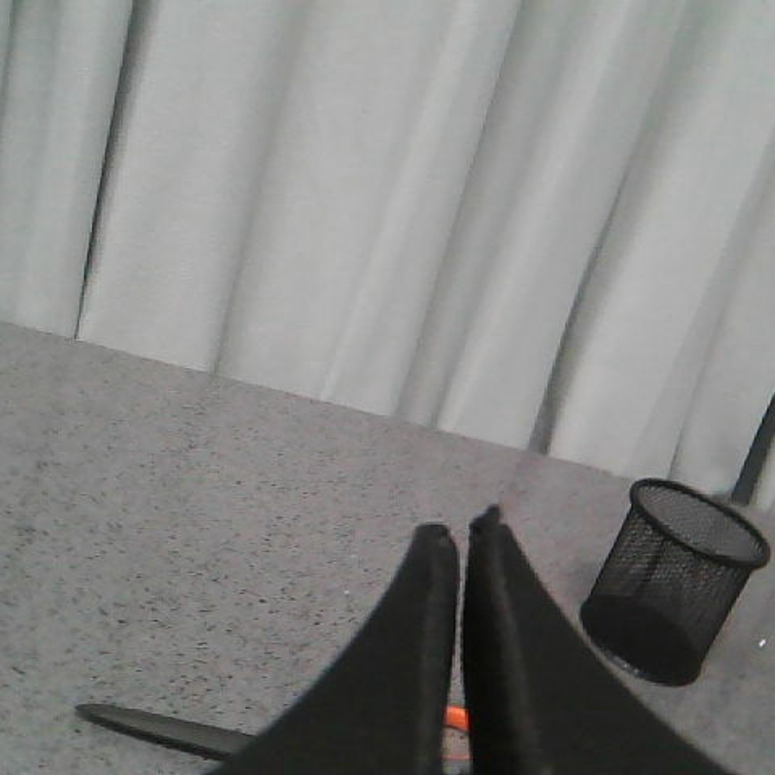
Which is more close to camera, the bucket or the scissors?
The scissors

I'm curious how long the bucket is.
Roughly 0.120 m

